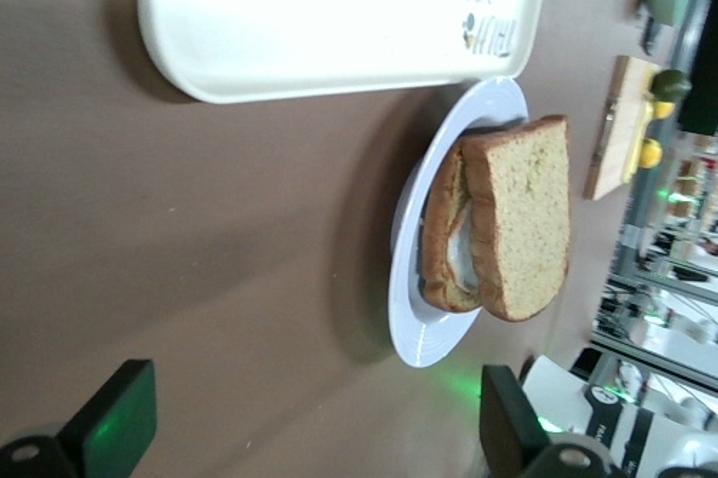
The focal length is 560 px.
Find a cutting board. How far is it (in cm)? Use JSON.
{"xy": [627, 116], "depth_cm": 96.1}
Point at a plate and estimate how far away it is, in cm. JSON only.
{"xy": [427, 333], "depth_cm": 41.4}
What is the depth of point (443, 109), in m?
0.399
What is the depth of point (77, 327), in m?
0.200
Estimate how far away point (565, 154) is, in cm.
43.0
